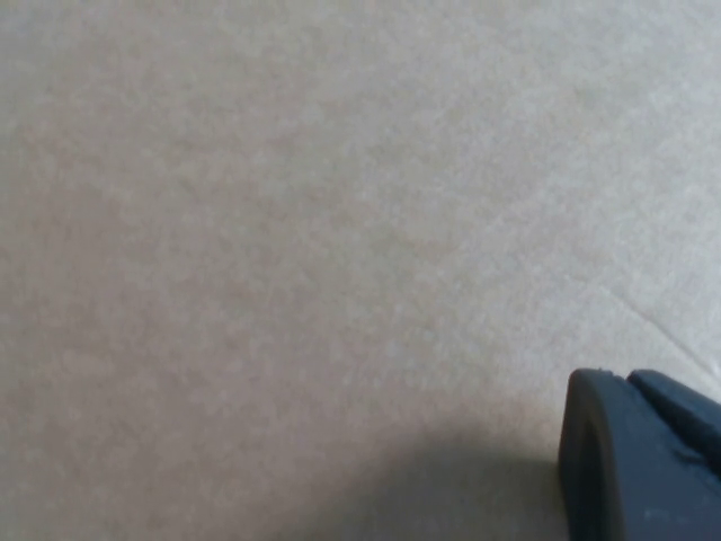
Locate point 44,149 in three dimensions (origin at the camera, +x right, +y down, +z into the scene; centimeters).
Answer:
(-5.7, -2.4, 12.7)

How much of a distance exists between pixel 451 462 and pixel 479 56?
0.301 feet

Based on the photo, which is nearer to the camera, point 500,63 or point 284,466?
point 284,466

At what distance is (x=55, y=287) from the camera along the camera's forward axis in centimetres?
11.5

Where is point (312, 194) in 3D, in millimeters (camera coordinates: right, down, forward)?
(-8, -16, 131)

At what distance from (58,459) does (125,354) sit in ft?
0.060

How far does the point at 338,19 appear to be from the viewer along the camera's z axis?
153 millimetres

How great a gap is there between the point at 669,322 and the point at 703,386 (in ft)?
0.042

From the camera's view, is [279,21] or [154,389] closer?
[154,389]

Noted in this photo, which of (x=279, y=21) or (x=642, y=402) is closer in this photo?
(x=642, y=402)

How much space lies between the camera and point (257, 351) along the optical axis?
11.5cm

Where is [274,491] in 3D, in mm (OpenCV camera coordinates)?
(-12, 32, 105)

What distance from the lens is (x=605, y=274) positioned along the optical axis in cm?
13.2

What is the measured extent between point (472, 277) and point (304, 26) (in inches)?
2.70

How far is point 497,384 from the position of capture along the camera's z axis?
0.387ft

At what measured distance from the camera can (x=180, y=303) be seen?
4.59 inches

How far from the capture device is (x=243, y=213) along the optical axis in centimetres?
12.7

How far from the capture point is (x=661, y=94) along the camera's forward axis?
0.515 ft

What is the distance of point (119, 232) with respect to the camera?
0.121m

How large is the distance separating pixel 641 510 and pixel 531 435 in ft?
0.128

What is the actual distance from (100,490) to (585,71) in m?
0.132
